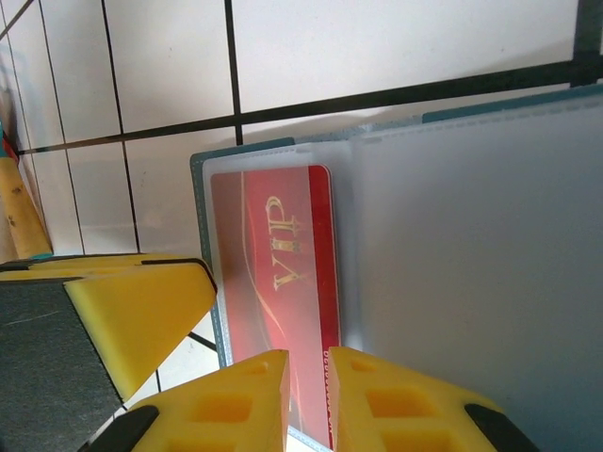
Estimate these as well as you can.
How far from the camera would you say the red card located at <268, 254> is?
0.115 m

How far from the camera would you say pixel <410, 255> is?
0.084 m

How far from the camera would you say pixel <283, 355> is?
0.084 m

